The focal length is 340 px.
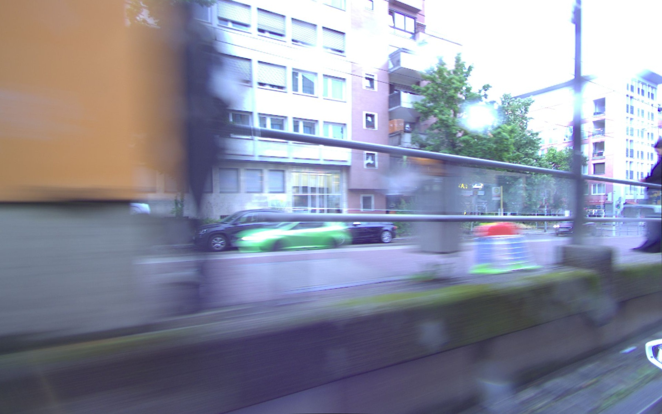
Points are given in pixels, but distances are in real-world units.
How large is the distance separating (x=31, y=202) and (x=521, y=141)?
137 feet

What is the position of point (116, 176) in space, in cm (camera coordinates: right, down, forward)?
(-84, -12, 131)

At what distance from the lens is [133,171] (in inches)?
50.0

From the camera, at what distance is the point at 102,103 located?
49.9 inches

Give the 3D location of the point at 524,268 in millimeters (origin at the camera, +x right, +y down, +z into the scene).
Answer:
(1732, 509, 3073)

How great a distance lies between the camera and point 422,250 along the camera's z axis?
2.55 m

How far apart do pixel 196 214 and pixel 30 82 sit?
0.73m

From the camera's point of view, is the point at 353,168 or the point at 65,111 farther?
the point at 353,168

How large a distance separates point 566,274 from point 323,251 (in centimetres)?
240

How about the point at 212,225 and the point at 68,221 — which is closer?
the point at 68,221

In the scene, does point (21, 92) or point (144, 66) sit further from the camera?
point (144, 66)

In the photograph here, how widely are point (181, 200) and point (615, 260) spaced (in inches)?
165

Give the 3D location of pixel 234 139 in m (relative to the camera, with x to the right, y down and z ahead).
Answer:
(-0.51, -0.35, 1.74)

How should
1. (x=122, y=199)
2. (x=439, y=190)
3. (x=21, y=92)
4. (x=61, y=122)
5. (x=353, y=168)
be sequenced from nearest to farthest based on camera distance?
(x=21, y=92), (x=61, y=122), (x=122, y=199), (x=439, y=190), (x=353, y=168)

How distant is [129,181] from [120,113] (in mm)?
265

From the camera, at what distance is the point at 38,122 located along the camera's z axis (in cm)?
114

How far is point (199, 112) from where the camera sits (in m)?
1.60

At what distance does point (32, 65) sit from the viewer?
125 cm

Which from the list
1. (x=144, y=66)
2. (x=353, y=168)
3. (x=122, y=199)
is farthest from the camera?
(x=353, y=168)

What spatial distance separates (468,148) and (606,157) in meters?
37.8

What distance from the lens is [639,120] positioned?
5072 centimetres

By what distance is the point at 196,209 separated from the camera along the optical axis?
1487 mm

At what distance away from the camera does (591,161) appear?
50.0 meters
